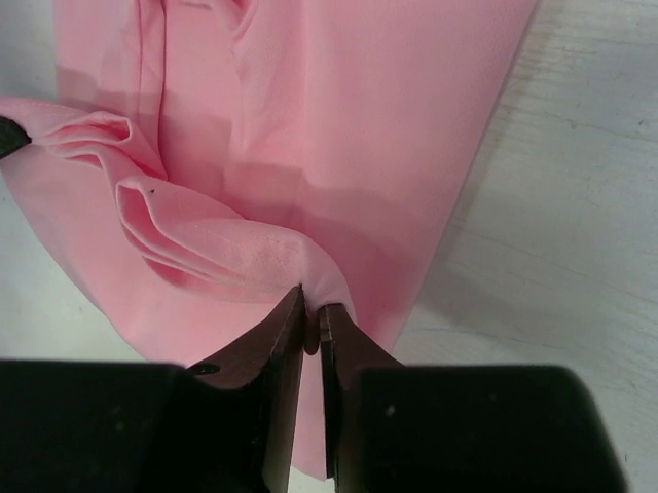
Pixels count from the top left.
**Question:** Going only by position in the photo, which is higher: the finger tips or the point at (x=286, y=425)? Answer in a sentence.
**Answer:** In the photo, the finger tips appear higher than the point at (x=286, y=425).

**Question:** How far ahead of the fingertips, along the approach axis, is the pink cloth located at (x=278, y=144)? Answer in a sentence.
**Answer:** Only counting the approach direction, the pink cloth located at (x=278, y=144) is forward of the fingertip plane by 6.6 cm.

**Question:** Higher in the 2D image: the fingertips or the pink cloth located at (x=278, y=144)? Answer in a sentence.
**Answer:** In the 2D image, the pink cloth located at (x=278, y=144) appears higher than the fingertips.

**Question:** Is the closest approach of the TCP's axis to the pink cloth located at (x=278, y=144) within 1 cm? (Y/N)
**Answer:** N

